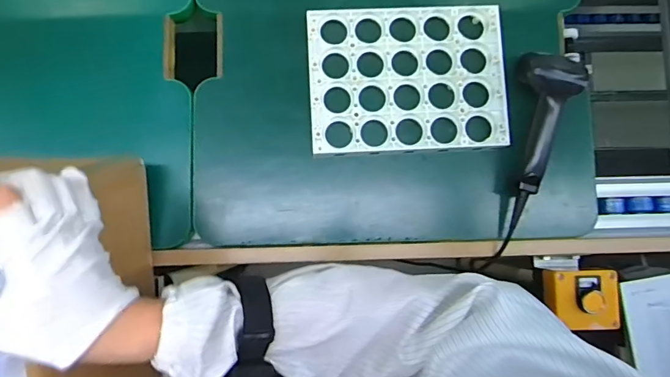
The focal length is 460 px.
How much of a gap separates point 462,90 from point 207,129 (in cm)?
31.7

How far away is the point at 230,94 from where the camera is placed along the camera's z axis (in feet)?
1.87

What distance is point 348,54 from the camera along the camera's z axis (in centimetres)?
55.7

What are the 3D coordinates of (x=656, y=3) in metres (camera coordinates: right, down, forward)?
(0.537, -0.308, 0.766)

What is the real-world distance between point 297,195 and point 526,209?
279mm

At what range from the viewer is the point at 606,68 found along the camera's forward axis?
1.06 metres

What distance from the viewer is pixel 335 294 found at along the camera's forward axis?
36.9cm

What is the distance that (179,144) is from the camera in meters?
0.57

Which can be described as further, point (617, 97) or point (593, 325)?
point (617, 97)

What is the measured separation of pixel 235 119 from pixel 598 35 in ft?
2.78

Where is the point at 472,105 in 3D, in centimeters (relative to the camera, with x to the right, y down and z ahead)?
(16.8, -10.1, 56.2)

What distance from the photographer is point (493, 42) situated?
560mm

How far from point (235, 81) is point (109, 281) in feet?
1.05

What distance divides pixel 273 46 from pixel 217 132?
4.97 inches

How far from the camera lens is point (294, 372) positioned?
14.61 inches

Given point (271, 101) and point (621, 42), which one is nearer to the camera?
point (271, 101)

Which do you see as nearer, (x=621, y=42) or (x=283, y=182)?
(x=283, y=182)

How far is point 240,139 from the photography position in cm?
56.6

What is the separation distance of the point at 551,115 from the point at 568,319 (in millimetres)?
248

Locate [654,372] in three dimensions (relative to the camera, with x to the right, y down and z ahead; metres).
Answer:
(0.395, 0.227, 0.568)

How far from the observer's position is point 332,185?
55.8cm
